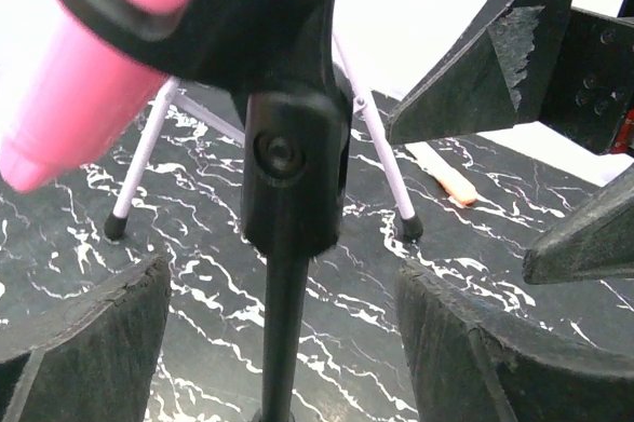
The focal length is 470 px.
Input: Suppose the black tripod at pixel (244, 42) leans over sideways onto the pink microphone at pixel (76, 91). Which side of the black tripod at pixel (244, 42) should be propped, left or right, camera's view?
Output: Left.
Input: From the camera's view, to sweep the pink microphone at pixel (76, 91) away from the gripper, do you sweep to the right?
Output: No.
